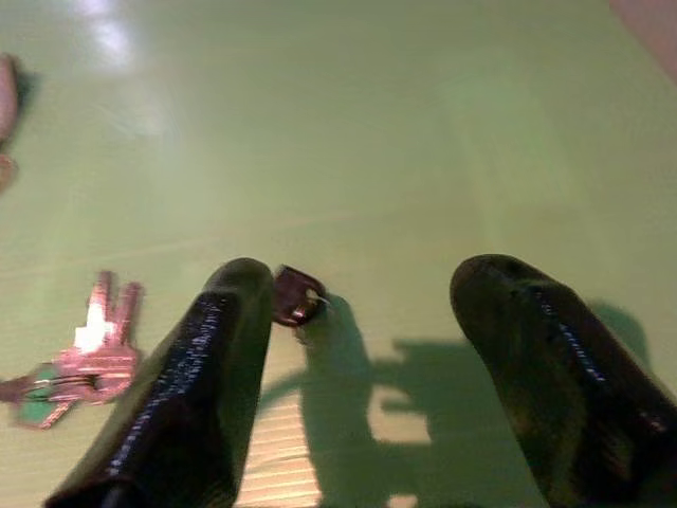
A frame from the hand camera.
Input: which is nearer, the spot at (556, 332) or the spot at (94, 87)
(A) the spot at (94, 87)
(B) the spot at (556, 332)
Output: B
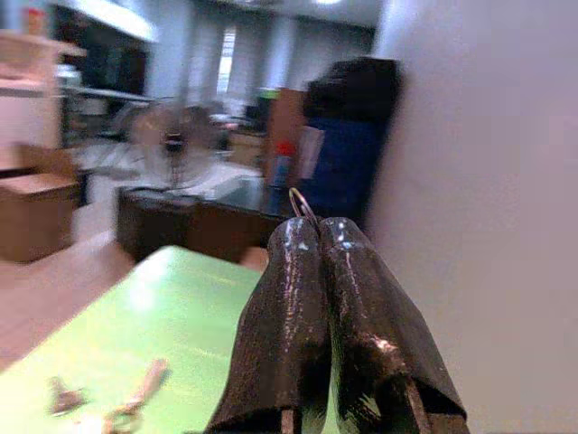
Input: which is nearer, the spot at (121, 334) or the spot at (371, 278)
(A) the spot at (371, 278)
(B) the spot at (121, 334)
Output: A
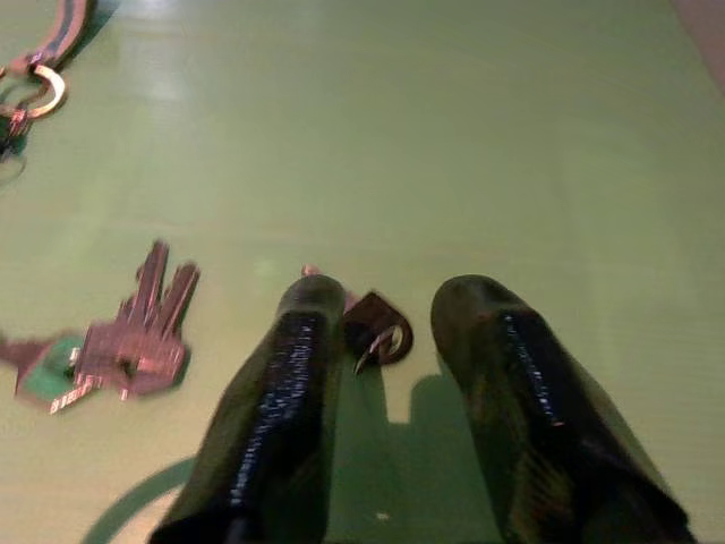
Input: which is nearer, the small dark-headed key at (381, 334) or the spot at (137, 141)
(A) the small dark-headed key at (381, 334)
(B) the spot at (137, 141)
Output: A
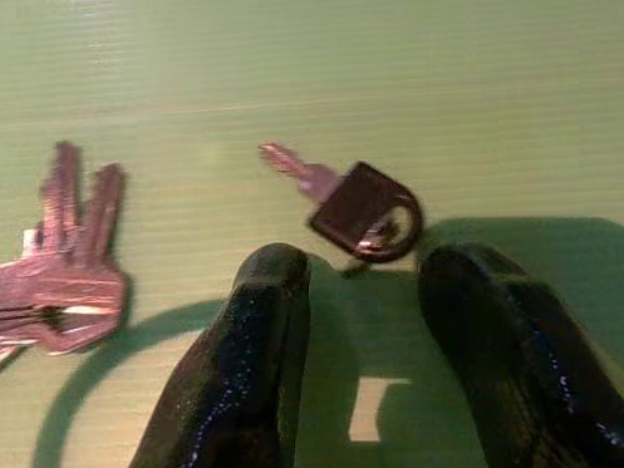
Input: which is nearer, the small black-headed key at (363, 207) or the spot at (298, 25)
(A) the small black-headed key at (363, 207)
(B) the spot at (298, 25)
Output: A
